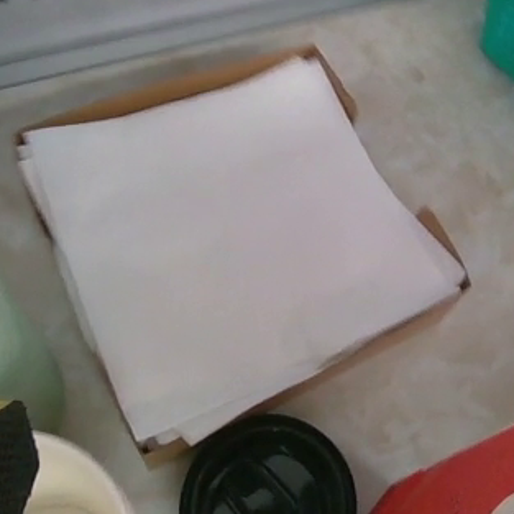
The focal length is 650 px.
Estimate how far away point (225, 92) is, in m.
0.434
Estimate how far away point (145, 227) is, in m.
0.378
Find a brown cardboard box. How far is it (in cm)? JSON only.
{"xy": [188, 84], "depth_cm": 42.6}
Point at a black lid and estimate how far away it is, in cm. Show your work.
Location: (268, 486)
Edges: (179, 504), (355, 504)
Size in pixels = 355 - 179 = 176 px
Physical size ≈ 8.9 cm
Distance from the camera = focal length × physical size / size in pixels = 650 × 8.9 / 176 = 32.9 cm
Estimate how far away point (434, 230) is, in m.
0.409
